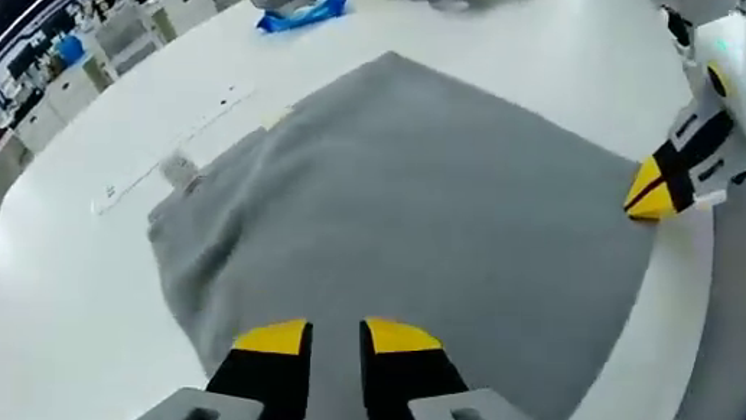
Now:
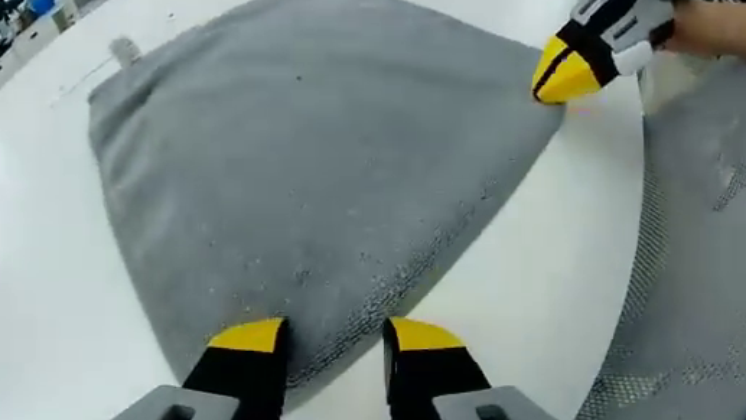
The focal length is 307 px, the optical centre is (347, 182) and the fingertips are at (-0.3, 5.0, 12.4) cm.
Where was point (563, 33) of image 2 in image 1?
[659, 155]
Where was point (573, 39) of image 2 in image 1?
[666, 163]
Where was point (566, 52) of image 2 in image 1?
[659, 181]
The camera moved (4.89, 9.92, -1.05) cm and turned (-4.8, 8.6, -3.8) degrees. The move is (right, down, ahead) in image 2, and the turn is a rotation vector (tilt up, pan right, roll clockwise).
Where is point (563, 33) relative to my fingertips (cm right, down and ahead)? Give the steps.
Match in image 1: (659, 155)
Lens distortion: too large to triangulate
Estimated depth: about 16.9 cm
Right of the camera: about 16.4 cm
Down from the camera: about -11.3 cm
From the fingertips = (right, down, depth) - fingertips = (16.4, -11.3, 16.9) - (-0.3, 5.0, 12.4) = (16.7, -16.3, 4.5) cm
Is that point where the fingertips would close? no
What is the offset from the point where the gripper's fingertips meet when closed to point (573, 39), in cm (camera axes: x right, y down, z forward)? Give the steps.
Match in image 1: (666, 163)
Lens distortion: too large to triangulate
Estimated depth: about 16.0 cm
Right of the camera: about 16.6 cm
Down from the camera: about -10.5 cm
From the fingertips = (right, down, depth) - fingertips = (16.6, -10.5, 16.0) - (-0.3, 5.0, 12.4) = (16.9, -15.5, 3.6) cm
Is that point where the fingertips would close? no
